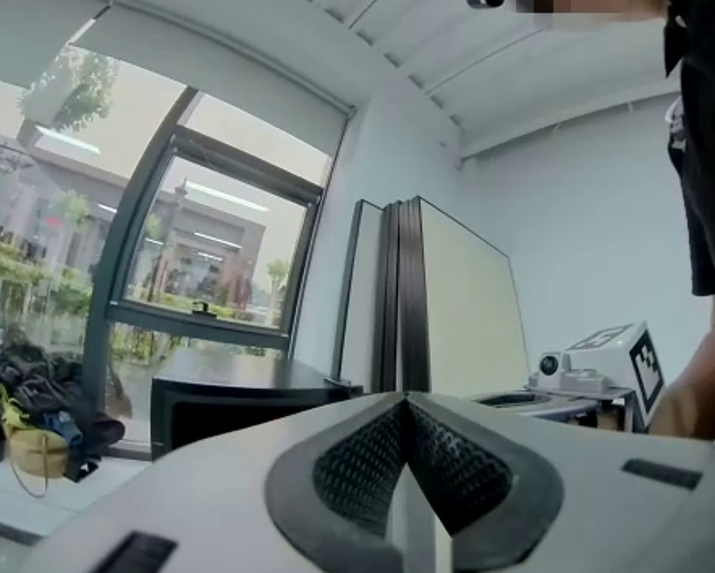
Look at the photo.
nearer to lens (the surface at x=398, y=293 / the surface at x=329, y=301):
The surface at x=398, y=293
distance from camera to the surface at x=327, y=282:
44 inches
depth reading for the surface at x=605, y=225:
36 inches
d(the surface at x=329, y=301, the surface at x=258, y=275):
17 inches
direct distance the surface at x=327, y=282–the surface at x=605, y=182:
68 inches
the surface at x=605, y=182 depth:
36 inches
